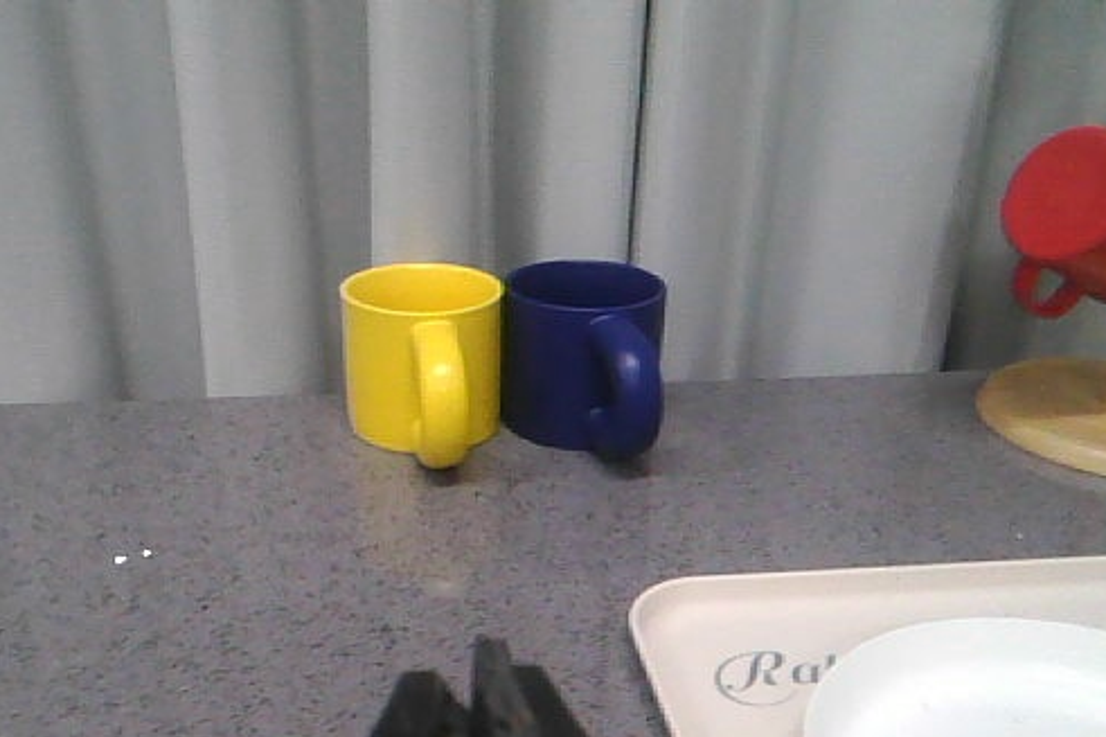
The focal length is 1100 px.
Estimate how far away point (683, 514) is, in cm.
54.1
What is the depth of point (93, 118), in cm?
61.6
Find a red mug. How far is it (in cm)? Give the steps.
Position in the image: (1091, 208)
Edge pixels: (1093, 127), (1093, 296)
Apparent size = 296 - 127 = 169 px
True size ≈ 8.0 cm
Depth = focal length × true size / apparent size = 1100 × 8.0 / 169 = 52.1 cm
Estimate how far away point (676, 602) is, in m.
0.464
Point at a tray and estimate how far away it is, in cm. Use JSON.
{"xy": [737, 647], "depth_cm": 44.3}
